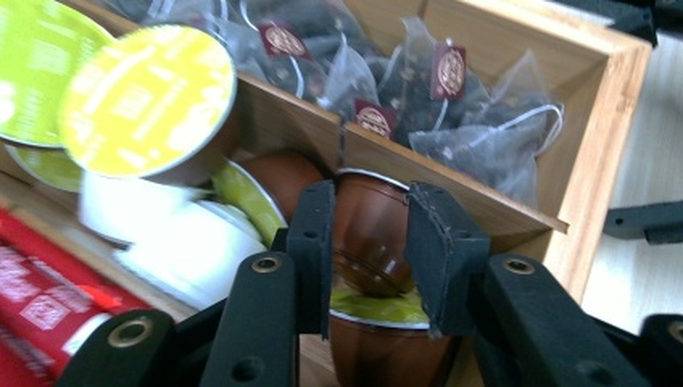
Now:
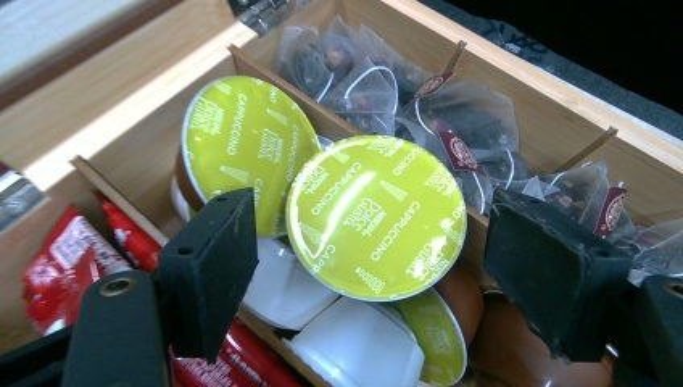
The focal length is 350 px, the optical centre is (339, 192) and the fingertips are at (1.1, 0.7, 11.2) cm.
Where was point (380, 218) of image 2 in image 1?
[144, 101]
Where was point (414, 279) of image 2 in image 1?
[176, 150]
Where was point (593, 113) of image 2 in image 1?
out of view
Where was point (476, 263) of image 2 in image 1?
[312, 147]
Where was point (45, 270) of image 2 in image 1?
out of view
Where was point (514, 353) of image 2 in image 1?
[352, 226]
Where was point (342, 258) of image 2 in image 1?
[107, 144]
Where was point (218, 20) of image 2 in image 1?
out of view
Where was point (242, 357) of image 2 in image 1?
[43, 261]
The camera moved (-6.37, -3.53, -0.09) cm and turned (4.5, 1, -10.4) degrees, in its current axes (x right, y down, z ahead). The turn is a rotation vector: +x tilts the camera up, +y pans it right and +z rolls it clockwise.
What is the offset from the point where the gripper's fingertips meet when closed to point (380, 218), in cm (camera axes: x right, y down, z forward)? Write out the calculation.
Match in image 1: (144, 101)
Lens distortion: small
With the camera's turn undone = (144, 101) rotated by (-4.5, -1, 10.4) degrees = (157, 95)
Disparity in x = 157 − 380 = -223 px
Pixels from centre = 157 − 339 = -182 px
Depth = (focal length × move right − pixels from centre × move ahead) / disparity = (350 × (-6.37) − (-182) × (-0.09)) / (-223) = (-2229.5 − 16.38) / (-223) = -2245.88 / (-223) = 10.1 cm
Right of the camera = (x − centre x) × depth / focal length = (380 − 339) × 10.1 / 350 = 1.2 cm
Down from the camera = (y − centre y) × depth / focal length = (218 − 192) × 10.1 / 350 = 0.8 cm
Offset = (right, down, depth) − fingertips = (1.2, 0.8, 10.1) − (1.1, 0.7, 11.2) = (0.1, 0.1, -1.1) cm
Would the fingertips close on that exact spot? yes
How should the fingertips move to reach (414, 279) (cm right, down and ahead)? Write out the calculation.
Match in image 1: (176, 150)
Lens distortion: small
With the camera's turn undone = (176, 150) rotated by (-4.5, -1, 10.4) degrees = (178, 148)
Disparity in x = 178 − 414 = -236 px
Pixels from centre = 178 − 339 = -161 px
Depth = (focal length × move right − pixels from centre × move ahead) / disparity = (350 × (-6.37) − (-161) × (-0.09)) / (-236) = (-2229.5 − 14.49) / (-236) = -2243.99 / (-236) = 9.5 cm
Right of the camera = (x − centre x) × depth / focal length = (414 − 339) × 9.5 / 350 = 2.0 cm
Down from the camera = (y − centre y) × depth / focal length = (279 − 192) × 9.5 / 350 = 2.4 cm
Offset = (right, down, depth) − fingertips = (2.0, 2.4, 9.5) − (1.1, 0.7, 11.2) = (0.9, 1.7, -1.7) cm
Would the fingertips close on that exact spot? maybe
